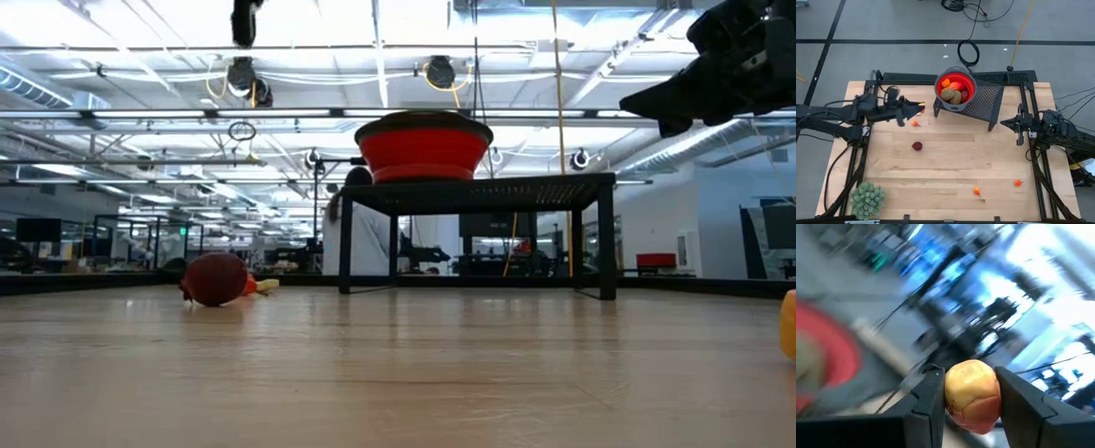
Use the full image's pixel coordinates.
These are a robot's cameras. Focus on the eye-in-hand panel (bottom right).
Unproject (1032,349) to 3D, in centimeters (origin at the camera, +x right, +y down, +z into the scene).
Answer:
(176.3, 26.7, 414.9)

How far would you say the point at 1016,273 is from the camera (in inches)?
153.30

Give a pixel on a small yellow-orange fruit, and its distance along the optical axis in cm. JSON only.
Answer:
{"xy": [971, 395], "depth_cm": 8.5}

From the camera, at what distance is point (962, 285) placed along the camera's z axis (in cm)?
107.0

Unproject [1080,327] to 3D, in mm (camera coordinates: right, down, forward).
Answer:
(2516, -162, 3786)

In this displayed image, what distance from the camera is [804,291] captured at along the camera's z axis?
2378 millimetres

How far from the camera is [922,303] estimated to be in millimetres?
1207

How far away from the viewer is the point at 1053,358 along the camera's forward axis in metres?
4.016

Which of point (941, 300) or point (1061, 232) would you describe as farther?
point (1061, 232)

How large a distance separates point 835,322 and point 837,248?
4.510 metres

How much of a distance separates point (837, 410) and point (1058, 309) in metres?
4.257

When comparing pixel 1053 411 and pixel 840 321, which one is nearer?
pixel 1053 411

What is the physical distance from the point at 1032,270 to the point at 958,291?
3278 millimetres

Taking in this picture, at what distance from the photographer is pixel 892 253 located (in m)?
4.447

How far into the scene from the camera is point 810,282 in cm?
260.7

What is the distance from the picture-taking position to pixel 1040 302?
3.908 meters

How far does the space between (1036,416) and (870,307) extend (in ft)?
11.103

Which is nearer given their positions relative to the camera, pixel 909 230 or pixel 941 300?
pixel 941 300
